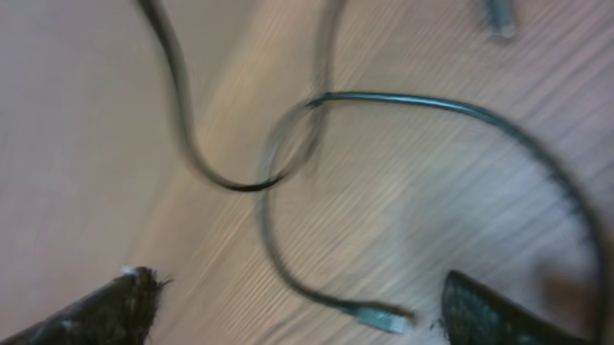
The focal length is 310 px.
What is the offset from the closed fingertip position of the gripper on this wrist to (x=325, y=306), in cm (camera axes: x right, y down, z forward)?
(1.5, 5.5, 11.1)

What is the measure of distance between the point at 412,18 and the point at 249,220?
0.662 feet

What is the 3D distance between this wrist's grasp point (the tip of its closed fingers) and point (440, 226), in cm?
9.7

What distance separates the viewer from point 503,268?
138 millimetres

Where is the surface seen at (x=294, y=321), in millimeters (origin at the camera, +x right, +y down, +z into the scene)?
(-7, 109, 224)

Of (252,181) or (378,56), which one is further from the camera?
(252,181)

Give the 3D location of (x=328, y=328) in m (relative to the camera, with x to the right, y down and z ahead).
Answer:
(0.016, 0.102, 0.201)

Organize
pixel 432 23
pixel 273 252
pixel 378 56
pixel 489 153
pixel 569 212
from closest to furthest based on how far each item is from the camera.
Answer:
1. pixel 569 212
2. pixel 489 153
3. pixel 432 23
4. pixel 378 56
5. pixel 273 252

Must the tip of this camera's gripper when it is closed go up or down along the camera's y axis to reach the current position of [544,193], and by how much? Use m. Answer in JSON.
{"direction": "up", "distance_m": 0.025}

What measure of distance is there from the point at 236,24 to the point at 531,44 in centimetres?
26.3

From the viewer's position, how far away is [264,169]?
277 millimetres

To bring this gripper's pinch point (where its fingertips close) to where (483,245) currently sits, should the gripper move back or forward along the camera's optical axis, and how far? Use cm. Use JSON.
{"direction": "forward", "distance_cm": 5.1}

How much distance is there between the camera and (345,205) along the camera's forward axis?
0.207 m

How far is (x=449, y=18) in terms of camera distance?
17.5cm

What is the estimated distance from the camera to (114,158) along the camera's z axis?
0.367m

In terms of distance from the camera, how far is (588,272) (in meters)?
0.119

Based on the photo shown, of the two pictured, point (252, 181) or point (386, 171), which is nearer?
point (386, 171)

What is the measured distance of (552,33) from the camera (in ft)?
0.457

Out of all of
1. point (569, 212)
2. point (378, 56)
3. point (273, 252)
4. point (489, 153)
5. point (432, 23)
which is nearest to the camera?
point (569, 212)

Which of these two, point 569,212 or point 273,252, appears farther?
point 273,252

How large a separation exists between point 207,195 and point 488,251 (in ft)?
0.913

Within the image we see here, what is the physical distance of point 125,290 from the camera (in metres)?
0.076

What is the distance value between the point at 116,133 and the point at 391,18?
0.309 metres

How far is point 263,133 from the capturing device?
0.939 feet

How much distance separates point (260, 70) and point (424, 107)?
182 mm

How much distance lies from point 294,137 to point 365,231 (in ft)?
0.329

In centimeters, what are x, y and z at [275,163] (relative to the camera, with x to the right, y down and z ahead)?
(-2.4, -0.7, 26.7)
